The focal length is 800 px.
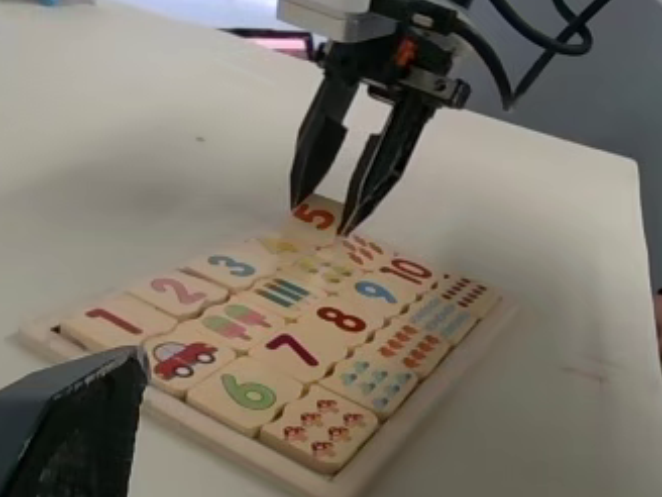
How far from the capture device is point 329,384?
27.9 centimetres

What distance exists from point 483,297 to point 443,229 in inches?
3.68

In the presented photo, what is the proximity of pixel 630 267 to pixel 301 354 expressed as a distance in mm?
281

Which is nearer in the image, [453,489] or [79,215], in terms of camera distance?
[453,489]

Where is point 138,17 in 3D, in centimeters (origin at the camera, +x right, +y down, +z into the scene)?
(-20.0, -23.9, 83.5)

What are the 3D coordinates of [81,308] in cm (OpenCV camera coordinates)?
(-9.1, 2.2, 28.9)

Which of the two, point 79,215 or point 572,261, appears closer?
point 79,215

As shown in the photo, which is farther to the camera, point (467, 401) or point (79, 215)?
point (79, 215)

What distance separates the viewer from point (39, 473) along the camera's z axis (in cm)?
6.8

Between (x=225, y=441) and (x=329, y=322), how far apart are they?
0.092m

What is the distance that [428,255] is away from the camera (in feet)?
1.396

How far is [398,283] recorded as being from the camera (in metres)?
0.372

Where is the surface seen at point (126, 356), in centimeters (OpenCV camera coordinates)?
(-2.5, 1.3, 9.6)

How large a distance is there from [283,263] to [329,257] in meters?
0.028

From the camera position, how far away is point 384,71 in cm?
37.3

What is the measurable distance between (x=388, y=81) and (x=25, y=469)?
33.0cm

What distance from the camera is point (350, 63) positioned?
0.373 m

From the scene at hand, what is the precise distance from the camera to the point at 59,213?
0.361 meters

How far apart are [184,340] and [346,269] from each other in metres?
0.110

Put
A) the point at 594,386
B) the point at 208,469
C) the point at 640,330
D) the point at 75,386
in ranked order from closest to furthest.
the point at 75,386
the point at 208,469
the point at 594,386
the point at 640,330

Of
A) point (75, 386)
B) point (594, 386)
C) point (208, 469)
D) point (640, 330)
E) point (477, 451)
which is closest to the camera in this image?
point (75, 386)

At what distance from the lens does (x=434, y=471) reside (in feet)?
0.834

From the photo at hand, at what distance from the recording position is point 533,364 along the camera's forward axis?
13.41 inches
